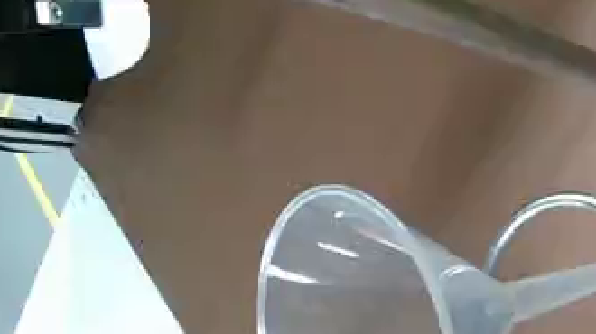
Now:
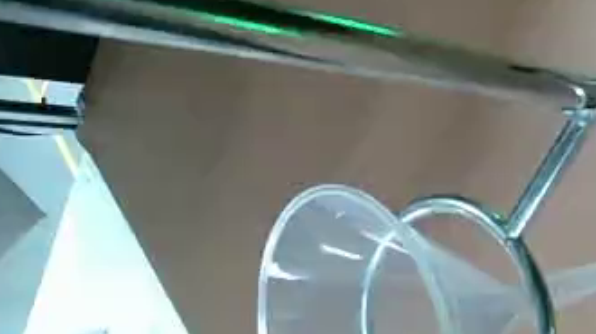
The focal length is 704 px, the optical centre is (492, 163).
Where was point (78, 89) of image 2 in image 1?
[75, 108]
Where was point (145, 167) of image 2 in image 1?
[148, 184]
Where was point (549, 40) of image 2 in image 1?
hidden
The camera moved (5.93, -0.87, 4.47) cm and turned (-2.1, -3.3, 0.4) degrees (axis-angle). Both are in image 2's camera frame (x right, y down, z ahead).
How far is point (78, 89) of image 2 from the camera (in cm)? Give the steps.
In image 1: (75, 108)
Lens distortion: small
Corrected for the turn = (75, 108) rotated by (2.1, 3.3, -0.4) degrees = (126, 87)
Shift in x = 126 - 78 = 48 px
Pixels from centre = 126 - 492 = -366 px
Depth = (focal length * move right - pixels from centre * move ahead) / shift = (704 * 5.93 - (-366) * 4.47) / 48 = (4174.72 - (-1636.02)) / 48 = 5810.74 / 48 = 121.1 cm
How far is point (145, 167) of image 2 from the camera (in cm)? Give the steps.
In image 1: (148, 184)
Lens distortion: small
Corrected for the turn = (148, 184) rotated by (2.1, 3.3, -0.4) degrees = (197, 160)
Shift in x = 197 - 145 = 52 px
Pixels from centre = 197 - 492 = -295 px
Depth = (focal length * move right - pixels from centre * move ahead) / shift = (704 * 5.93 - (-295) * 4.47) / 52 = (4174.72 - (-1318.65)) / 52 = 5493.37 / 52 = 105.6 cm
